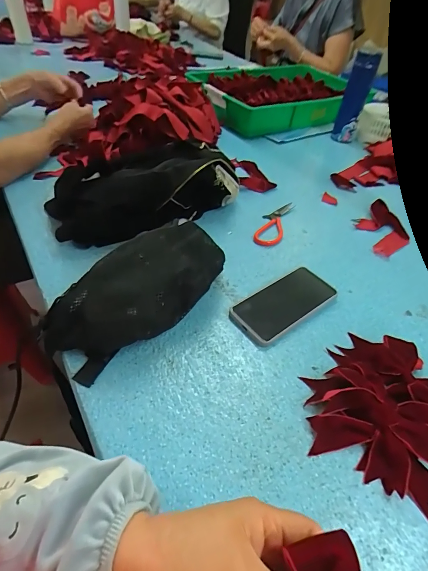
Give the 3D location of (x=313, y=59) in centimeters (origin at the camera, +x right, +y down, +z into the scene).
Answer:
(40.8, -92.5, 137.8)

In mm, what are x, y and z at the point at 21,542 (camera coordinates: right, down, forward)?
(-122, 163, 214)

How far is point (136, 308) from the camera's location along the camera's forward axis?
39.5 cm

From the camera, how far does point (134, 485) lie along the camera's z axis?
0.247 meters

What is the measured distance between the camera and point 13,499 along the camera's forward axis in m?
0.230

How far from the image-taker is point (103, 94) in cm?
105.4

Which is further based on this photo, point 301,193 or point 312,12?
point 312,12

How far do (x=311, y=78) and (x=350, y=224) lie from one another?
0.855m

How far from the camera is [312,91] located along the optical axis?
1133 millimetres

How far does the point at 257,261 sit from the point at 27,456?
0.412m

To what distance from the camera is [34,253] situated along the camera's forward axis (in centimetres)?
54.2

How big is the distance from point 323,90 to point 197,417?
1.177 metres

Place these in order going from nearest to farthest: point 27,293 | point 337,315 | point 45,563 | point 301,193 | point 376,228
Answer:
1. point 45,563
2. point 337,315
3. point 376,228
4. point 301,193
5. point 27,293

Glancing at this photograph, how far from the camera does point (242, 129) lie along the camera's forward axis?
0.958 meters

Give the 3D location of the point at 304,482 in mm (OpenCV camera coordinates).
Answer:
(91, 197, 338)

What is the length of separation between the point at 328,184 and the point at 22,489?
78.1 centimetres

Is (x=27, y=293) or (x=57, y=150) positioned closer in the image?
(x=57, y=150)

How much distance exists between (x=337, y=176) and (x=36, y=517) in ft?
2.671

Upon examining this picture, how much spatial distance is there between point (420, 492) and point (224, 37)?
2324 mm

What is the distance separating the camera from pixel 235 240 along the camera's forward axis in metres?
0.607

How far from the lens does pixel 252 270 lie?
0.553 meters

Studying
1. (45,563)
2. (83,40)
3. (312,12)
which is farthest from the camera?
(83,40)

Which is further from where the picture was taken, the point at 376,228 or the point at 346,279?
the point at 376,228
